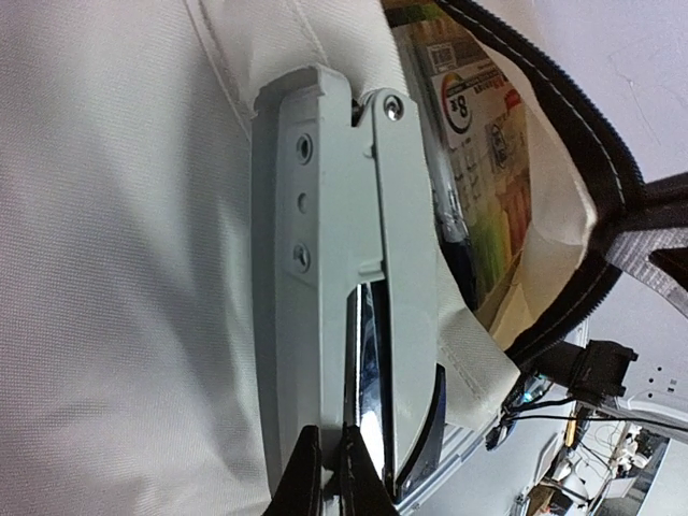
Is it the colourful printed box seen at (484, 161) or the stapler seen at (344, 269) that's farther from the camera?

I think the colourful printed box.

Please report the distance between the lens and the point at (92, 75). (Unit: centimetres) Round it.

8 centimetres, roughly.

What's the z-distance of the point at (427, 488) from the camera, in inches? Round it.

15 inches from the camera.

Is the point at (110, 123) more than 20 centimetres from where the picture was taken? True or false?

false

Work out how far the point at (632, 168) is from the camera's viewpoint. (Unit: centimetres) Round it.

Somewhere near 8 centimetres.

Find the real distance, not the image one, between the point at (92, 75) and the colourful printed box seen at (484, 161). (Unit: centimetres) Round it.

About 16 centimetres apart.

